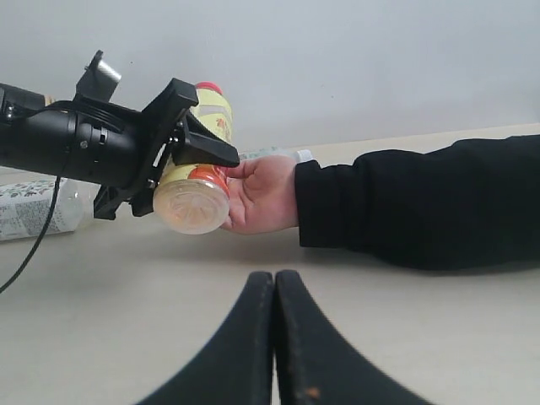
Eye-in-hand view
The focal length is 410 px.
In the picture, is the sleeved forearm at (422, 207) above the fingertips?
Yes.
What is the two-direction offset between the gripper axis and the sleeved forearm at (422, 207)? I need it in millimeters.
Right 134 millimeters and down 69 millimeters.
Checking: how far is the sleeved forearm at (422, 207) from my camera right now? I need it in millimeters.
362 millimeters.
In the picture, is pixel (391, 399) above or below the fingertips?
Below.
